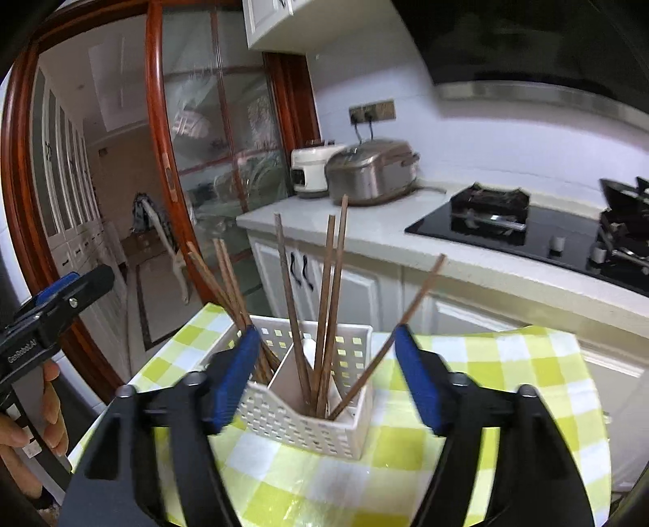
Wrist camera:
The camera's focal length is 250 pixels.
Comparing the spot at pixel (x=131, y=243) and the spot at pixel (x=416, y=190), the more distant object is the spot at pixel (x=131, y=243).
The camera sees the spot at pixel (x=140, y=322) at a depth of 1902 mm.
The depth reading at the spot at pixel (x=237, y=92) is 994 mm.
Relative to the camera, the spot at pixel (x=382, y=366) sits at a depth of 345 mm.
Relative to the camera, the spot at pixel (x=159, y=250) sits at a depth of 4040 mm.
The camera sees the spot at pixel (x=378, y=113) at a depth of 954 mm.
